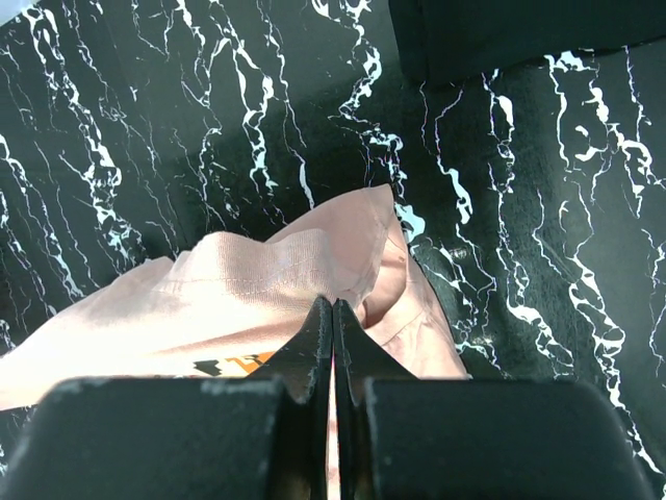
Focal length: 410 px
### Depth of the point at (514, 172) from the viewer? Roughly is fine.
Estimated at 36 cm.

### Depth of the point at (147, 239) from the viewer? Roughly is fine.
Estimated at 48 cm.

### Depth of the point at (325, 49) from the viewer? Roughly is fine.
Estimated at 38 cm.

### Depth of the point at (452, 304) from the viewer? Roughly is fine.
Estimated at 40 cm.

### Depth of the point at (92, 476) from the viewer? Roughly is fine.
Estimated at 3 cm.

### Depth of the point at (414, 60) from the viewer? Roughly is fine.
Estimated at 35 cm.

